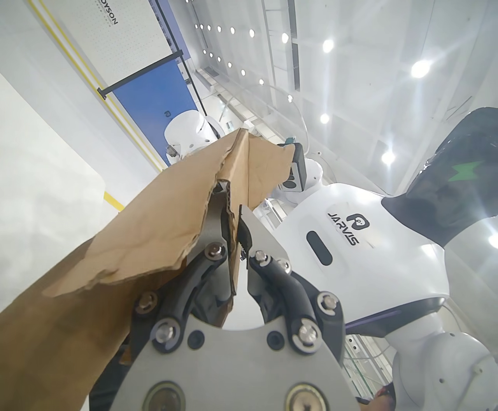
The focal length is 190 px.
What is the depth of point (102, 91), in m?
2.188
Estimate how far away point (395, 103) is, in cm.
323.2
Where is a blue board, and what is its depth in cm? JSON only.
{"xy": [153, 99], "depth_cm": 251.1}
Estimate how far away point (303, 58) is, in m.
4.149
